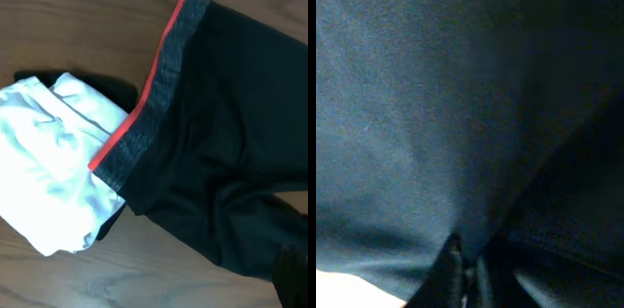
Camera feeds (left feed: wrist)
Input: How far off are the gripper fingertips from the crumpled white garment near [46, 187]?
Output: About 30 cm.
